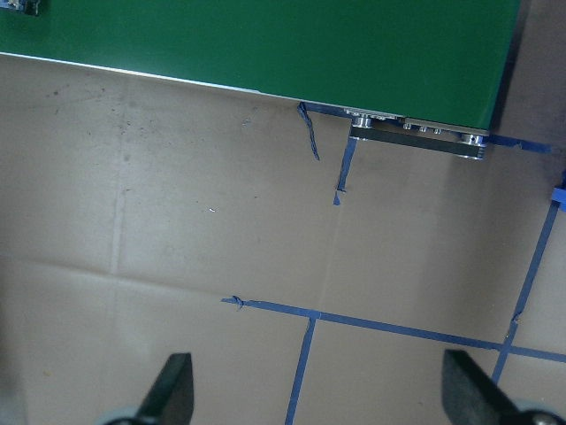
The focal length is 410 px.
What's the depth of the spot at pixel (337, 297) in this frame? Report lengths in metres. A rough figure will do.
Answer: 0.49 metres
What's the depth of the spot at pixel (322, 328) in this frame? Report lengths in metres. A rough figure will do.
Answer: 0.50 metres
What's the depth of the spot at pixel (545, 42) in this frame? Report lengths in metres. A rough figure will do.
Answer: 0.42 metres
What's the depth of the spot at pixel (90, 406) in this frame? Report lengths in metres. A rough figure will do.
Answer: 0.54 metres
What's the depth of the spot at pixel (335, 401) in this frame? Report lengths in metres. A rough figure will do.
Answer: 0.52 metres
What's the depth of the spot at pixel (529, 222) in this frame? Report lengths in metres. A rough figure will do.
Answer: 0.46 metres
